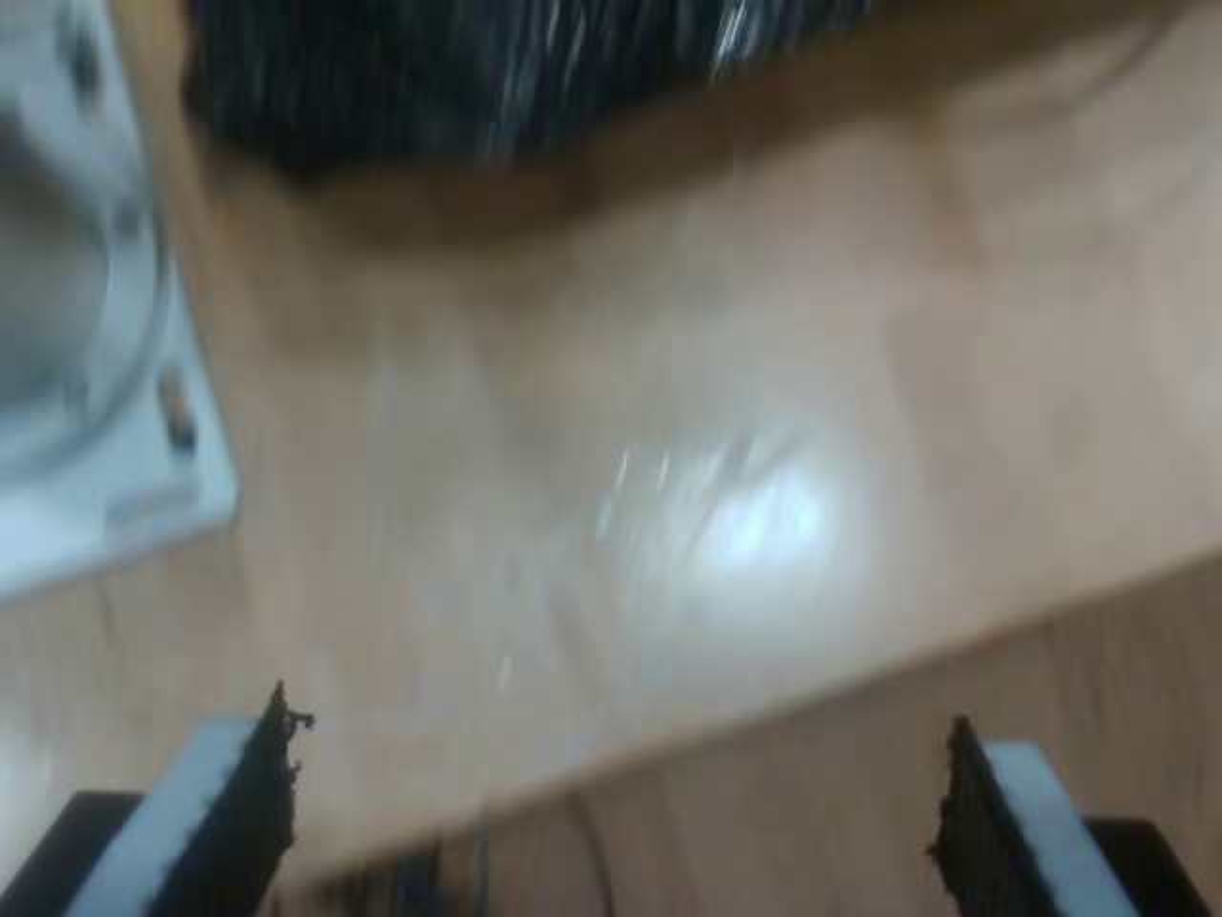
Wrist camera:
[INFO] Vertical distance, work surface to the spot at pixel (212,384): 0.0 centimeters.
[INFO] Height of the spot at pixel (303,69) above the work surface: 6.3 centimeters.
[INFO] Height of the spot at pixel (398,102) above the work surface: 6.0 centimeters.
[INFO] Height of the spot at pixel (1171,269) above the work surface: 0.0 centimeters.
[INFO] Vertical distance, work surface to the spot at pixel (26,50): 1.7 centimeters.
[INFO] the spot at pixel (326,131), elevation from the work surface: 5.3 centimeters.
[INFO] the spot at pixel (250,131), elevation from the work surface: 4.9 centimeters.
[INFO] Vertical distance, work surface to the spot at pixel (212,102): 5.4 centimeters.
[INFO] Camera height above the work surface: 38.1 centimeters.
